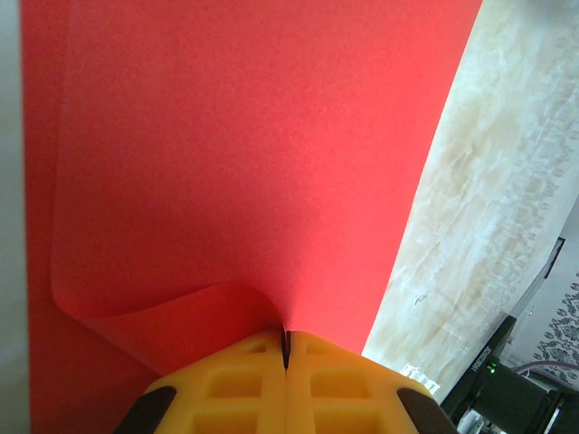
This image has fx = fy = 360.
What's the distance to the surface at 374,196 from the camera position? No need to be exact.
10 cm
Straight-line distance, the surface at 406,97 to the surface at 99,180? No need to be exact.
8 cm
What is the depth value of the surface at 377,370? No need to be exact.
7 cm
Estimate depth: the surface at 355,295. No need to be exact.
12 cm
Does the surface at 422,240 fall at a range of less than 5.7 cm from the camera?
no
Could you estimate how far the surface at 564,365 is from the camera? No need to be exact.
63 cm
